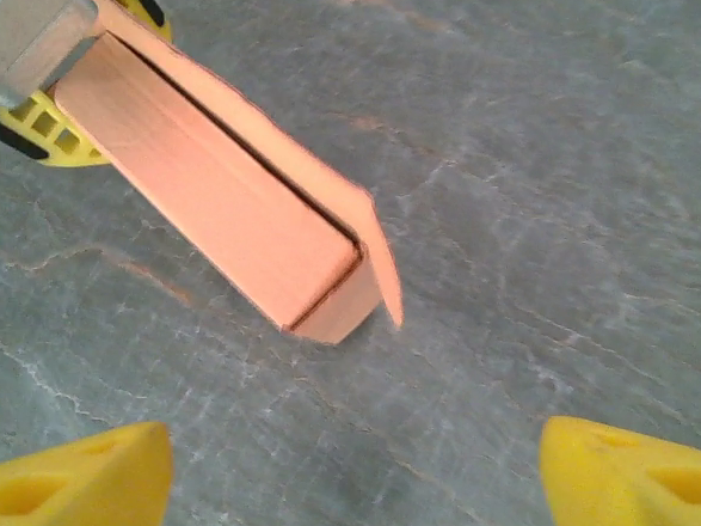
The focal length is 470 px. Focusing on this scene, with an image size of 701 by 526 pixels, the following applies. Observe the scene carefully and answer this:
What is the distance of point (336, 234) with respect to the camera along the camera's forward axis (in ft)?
0.549

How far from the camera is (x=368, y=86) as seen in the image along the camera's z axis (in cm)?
33.8

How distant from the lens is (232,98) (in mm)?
159

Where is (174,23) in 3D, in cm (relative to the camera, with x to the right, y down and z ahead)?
(-13.4, -18.2, 35.4)

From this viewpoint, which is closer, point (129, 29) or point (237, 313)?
point (129, 29)

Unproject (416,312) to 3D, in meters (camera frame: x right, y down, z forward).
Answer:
(0.041, 0.031, 0.288)

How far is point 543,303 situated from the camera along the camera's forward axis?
29.0 cm

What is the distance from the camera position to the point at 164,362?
0.913ft

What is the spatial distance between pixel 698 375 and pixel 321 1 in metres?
0.366

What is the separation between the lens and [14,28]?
0.125m

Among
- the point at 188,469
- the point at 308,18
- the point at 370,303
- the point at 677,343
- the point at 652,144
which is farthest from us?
the point at 308,18

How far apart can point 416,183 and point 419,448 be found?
16.7cm

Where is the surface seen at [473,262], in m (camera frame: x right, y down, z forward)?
(0.079, 0.000, 0.298)

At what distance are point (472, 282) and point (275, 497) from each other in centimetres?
17.1

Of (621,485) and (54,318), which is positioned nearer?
(621,485)

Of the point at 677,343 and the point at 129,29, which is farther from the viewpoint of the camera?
the point at 677,343

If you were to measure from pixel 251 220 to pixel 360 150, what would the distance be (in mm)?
169

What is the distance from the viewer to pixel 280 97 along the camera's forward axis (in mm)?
334

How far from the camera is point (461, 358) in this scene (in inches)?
11.03

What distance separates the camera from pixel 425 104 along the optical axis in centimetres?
33.3

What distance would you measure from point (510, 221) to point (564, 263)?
0.043 m

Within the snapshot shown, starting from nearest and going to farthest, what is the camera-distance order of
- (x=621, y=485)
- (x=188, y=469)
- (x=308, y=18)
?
(x=621, y=485) → (x=188, y=469) → (x=308, y=18)

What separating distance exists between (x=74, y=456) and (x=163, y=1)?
382 mm
